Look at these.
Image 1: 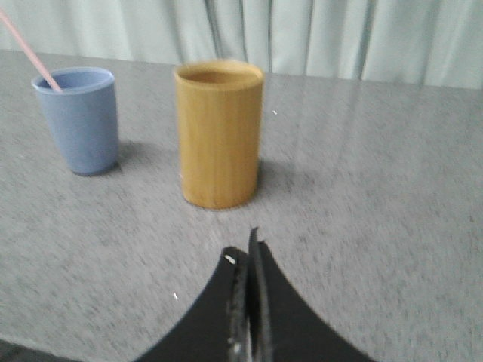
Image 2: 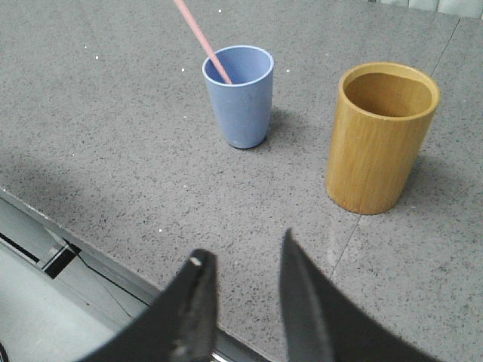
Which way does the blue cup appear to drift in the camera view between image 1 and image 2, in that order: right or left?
right

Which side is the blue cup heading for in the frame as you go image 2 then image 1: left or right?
left

